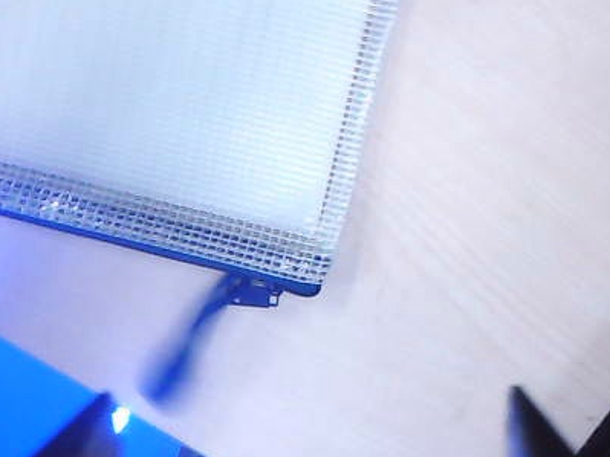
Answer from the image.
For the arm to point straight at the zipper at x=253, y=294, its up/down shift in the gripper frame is 0.108 meters down.
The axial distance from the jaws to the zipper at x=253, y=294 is 0.127 meters.
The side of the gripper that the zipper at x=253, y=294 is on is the left.
